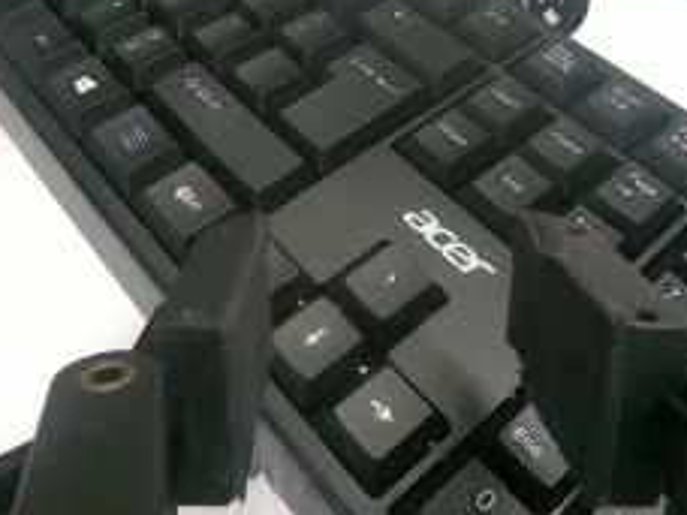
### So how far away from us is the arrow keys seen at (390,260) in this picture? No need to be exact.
Roughly 136 millimetres.

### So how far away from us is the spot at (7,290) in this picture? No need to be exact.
Roughly 151 millimetres.

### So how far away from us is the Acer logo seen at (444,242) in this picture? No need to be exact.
Roughly 142 millimetres.

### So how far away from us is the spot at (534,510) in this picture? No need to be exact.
Roughly 114 millimetres.

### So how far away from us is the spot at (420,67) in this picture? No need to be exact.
Roughly 166 millimetres.

